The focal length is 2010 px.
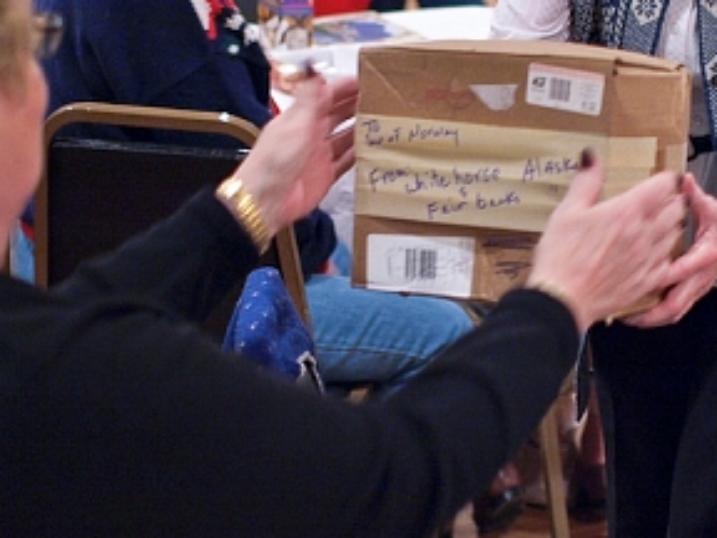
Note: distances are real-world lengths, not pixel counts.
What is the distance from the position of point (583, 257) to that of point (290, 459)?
1.09 ft

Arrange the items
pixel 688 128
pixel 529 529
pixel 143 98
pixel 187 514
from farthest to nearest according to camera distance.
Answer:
1. pixel 529 529
2. pixel 143 98
3. pixel 688 128
4. pixel 187 514

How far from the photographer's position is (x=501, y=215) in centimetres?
173

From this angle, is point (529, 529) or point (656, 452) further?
point (529, 529)

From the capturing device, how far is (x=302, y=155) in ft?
5.62

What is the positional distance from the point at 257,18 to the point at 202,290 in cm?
260

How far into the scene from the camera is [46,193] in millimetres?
2645

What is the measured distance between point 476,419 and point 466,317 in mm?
1828

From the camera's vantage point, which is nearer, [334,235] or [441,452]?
[441,452]

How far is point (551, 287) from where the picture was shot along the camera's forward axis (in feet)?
4.54

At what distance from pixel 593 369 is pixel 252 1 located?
91.7 inches

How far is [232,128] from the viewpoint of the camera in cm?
260

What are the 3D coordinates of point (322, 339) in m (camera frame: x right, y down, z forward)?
(-0.05, 0.10, 2.92)

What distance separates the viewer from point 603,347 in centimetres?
212

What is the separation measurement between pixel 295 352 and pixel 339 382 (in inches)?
39.7

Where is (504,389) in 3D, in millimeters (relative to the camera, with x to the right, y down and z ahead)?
(94, 78, 1289)

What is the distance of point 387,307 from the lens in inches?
117

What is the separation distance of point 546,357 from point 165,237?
0.40m

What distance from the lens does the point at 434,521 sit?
124 centimetres

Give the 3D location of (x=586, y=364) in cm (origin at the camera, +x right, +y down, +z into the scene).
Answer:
(25, 11, 224)

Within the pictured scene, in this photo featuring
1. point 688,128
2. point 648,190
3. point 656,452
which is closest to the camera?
point 648,190

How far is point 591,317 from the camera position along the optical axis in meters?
1.39

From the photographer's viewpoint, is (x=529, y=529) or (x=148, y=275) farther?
(x=529, y=529)
